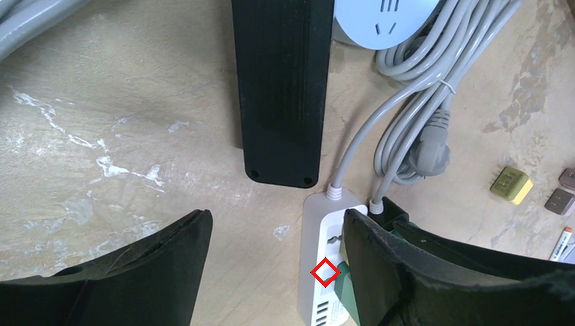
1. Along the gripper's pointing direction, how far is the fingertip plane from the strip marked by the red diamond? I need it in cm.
2.6 cm
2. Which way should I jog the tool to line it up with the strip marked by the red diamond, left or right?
right
